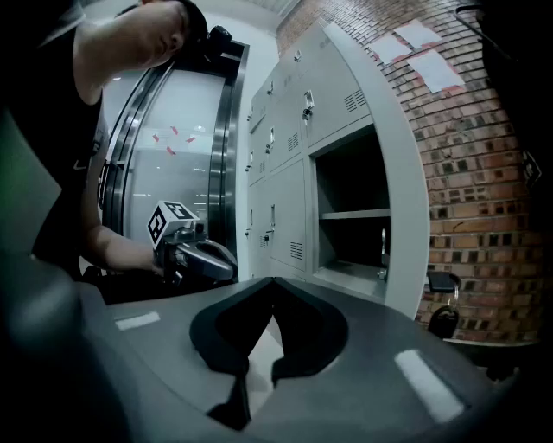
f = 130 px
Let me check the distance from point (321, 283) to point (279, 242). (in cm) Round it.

27 centimeters

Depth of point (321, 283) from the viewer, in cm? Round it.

38 centimeters

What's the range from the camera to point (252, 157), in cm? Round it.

94 centimeters

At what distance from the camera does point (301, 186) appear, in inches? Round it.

19 inches

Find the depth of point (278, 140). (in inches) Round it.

25 inches

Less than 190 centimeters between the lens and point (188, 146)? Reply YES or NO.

YES

